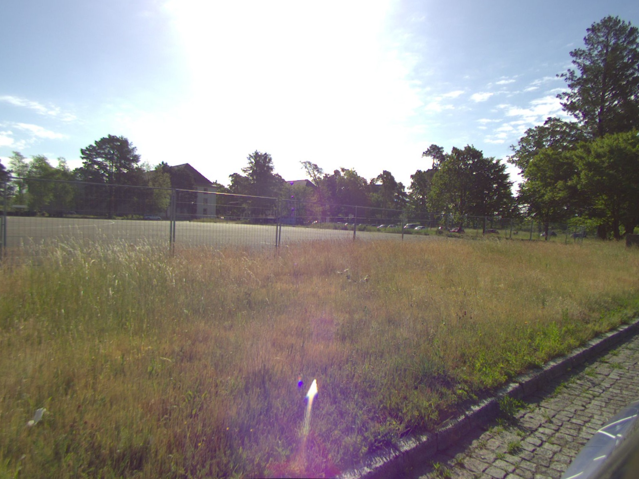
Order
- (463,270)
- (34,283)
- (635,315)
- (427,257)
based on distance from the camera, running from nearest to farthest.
(34,283), (635,315), (463,270), (427,257)

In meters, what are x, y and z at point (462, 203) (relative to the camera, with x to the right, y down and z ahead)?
(17.71, -4.29, 50.74)

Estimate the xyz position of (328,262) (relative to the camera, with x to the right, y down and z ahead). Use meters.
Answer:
(0.21, 0.53, 9.48)

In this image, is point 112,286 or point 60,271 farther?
point 112,286

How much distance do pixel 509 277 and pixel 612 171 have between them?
123 feet

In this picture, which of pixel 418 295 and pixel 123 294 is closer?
pixel 123 294

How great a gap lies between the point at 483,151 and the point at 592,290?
48.2 m

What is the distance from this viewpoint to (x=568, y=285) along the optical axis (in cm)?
838

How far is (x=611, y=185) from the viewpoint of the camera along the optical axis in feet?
122

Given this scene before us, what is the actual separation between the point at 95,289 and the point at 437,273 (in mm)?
6361

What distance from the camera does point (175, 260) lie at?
7.16 metres

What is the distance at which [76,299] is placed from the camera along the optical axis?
4.31 meters

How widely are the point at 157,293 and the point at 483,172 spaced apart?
50.1m

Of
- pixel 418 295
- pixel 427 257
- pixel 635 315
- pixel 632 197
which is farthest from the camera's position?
pixel 632 197

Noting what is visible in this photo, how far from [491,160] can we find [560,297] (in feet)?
153

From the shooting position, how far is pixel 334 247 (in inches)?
415

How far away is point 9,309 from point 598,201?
46907 mm

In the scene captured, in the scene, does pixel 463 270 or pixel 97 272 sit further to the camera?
pixel 463 270

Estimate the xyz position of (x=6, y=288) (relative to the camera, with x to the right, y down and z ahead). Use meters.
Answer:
(-4.47, 0.68, 5.38)

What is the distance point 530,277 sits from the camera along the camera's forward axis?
8626mm

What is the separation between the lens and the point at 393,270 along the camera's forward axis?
8313 mm

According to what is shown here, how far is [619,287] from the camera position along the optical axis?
917cm

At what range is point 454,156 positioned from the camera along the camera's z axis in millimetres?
52261
